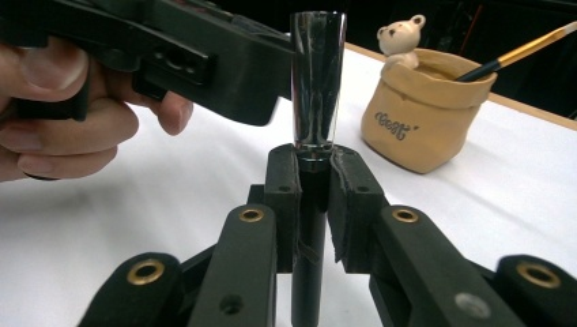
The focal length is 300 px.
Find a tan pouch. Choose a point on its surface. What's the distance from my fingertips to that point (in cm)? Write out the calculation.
Where the fingertips would meet: pixel (311, 186), depth ~ 11.2 cm
Tan pouch: pixel (421, 111), depth ~ 21.1 cm
Forward = object depth - fingertip depth = 21.1 - 11.2 = 9.9 cm
Right of the fingertips ~ 8.7 cm
Down from the fingertips ~ -4.6 cm
Distance = sqrt(forward**2 + right**2 + down**2) = sqrt(9.9**2 + 8.7**2 + (-4.6)**2) = 14.0 cm
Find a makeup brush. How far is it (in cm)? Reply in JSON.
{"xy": [527, 49], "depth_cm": 19.6}
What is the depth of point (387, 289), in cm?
6.8
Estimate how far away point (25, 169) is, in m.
0.137
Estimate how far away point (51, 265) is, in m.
0.153
